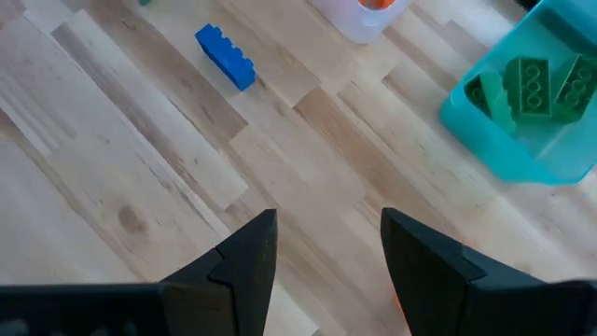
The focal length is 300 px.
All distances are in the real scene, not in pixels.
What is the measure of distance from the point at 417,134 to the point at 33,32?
1.418ft

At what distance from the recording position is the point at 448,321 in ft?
0.212

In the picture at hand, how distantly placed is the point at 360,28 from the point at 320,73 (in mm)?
60

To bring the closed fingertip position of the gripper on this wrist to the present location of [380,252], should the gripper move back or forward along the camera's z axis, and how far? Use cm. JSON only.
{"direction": "forward", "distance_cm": 18.9}

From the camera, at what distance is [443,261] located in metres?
0.066

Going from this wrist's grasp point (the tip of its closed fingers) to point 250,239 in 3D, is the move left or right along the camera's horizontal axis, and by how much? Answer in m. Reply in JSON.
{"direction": "left", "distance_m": 0.025}

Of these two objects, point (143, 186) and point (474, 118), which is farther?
point (143, 186)

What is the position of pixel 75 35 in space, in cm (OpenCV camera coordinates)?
(-25.3, -14.7, 32.9)

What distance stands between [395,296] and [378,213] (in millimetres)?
81

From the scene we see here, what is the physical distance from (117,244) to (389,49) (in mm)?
347

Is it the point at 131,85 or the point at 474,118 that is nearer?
the point at 474,118

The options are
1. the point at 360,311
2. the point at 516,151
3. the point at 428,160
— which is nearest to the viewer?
the point at 516,151

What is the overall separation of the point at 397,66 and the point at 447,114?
3.00 inches

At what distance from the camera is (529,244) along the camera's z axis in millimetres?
304

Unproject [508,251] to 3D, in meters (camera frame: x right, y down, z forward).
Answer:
(0.206, 0.083, 0.302)

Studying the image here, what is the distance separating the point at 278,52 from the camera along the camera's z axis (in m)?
0.329

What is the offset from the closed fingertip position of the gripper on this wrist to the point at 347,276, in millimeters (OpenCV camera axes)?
(31, 86, 185)

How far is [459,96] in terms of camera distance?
0.868 ft

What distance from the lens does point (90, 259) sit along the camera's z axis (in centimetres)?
28.9

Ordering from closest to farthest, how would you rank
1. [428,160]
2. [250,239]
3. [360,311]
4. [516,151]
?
[250,239] → [516,151] → [360,311] → [428,160]

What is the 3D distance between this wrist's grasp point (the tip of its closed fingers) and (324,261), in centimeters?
20.0

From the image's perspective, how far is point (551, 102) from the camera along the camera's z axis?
30.0 cm

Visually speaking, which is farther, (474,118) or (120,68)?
(120,68)

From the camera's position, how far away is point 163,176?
0.304 m

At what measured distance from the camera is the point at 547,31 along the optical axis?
0.336m

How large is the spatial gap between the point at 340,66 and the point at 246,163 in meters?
0.146

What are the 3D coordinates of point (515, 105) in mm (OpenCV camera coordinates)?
(212, -63, 301)
